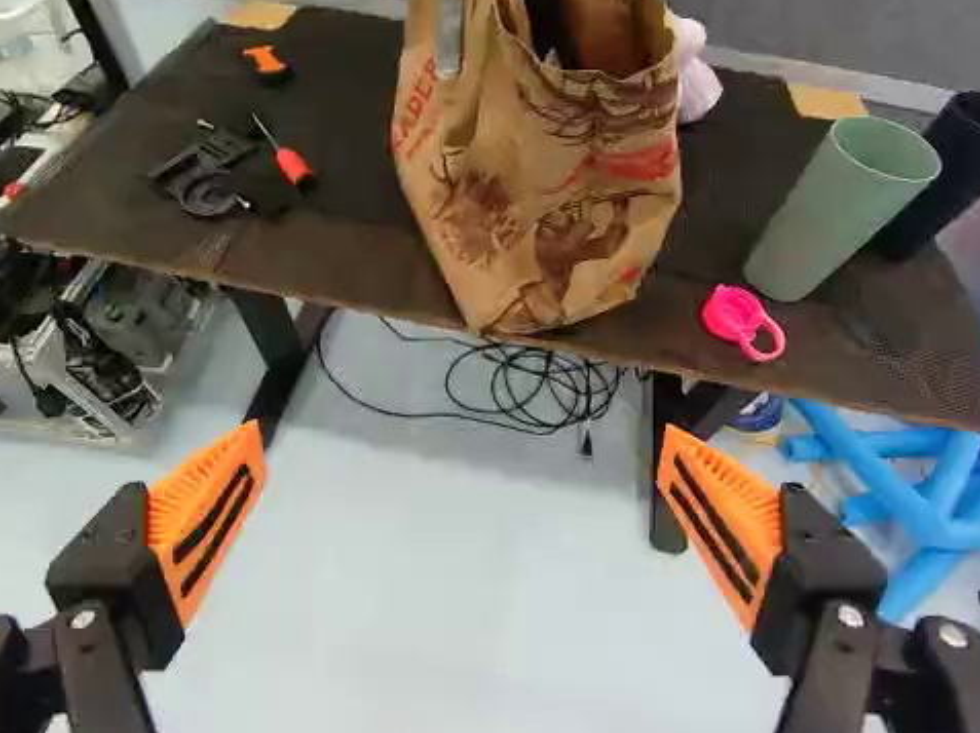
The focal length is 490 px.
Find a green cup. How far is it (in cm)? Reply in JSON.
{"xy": [847, 210], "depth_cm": 42.1}
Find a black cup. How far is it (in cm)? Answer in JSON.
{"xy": [970, 171], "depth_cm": 47.1}
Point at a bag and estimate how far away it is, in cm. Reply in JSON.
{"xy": [547, 204], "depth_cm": 40.4}
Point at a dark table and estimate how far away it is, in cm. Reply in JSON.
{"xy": [309, 251], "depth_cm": 53.5}
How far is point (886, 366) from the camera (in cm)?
48.6
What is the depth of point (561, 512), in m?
1.034
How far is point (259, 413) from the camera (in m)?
1.065
